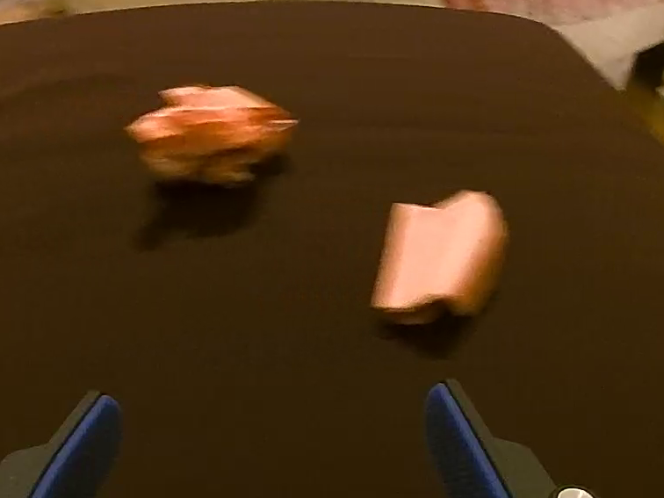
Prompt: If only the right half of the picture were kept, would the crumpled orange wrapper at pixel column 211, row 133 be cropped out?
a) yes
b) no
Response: a

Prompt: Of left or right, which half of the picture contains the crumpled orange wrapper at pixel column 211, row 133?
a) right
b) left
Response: b

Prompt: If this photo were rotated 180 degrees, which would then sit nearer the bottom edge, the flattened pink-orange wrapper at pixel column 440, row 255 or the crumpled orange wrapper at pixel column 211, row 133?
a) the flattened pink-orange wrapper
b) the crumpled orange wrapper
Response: b

